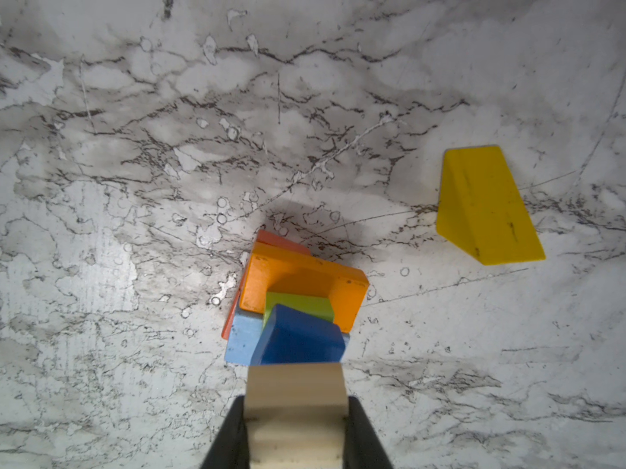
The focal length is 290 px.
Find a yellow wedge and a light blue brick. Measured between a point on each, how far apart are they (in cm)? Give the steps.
Yellow wedge: at (488, 206), depth ~ 13.3 cm
Light blue brick: at (243, 338), depth ~ 14.3 cm
Difference in the image plane ~ 12.9 cm
Depth difference = 14.3 - 13.3 = 1.0 cm
Distance = sqrt(difference in the image plane**2 + depth difference**2) = sqrt(12.9**2 + 1.0**2) = 12.9 cm
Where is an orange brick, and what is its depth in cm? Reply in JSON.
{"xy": [299, 279], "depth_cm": 13.5}
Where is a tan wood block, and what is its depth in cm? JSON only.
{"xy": [295, 417], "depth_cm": 8.3}
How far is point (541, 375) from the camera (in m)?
0.20
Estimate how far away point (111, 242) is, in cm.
15.4
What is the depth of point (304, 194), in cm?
15.1
